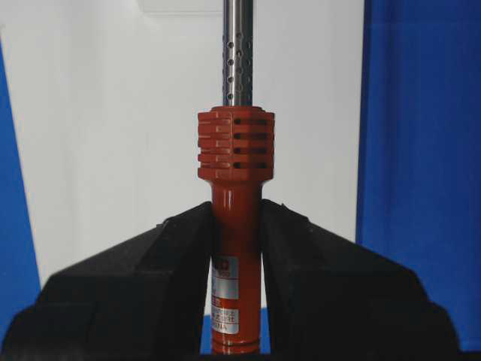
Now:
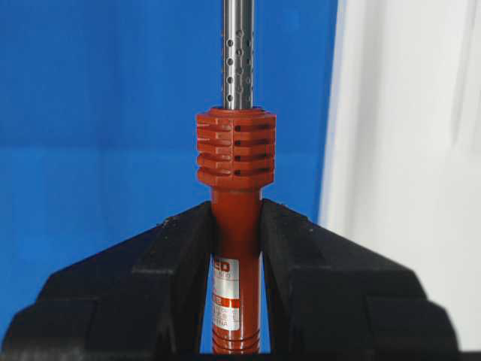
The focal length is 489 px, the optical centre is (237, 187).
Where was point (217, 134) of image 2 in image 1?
moved
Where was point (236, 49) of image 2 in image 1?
moved
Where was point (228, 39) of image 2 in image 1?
moved
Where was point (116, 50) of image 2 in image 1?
out of view
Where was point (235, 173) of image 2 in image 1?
moved
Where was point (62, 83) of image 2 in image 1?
out of view
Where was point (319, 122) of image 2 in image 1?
out of view
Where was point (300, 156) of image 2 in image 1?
out of view
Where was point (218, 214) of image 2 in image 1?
moved
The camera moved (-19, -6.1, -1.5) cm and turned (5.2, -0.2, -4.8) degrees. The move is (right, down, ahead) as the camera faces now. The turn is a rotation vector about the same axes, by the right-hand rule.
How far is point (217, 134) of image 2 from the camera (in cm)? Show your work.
Same point in image 1: it moved, so can't triangulate
Depth ≈ 14.6 cm
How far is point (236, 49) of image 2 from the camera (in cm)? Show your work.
Same point in image 1: it moved, so can't triangulate
Depth ≈ 14.5 cm
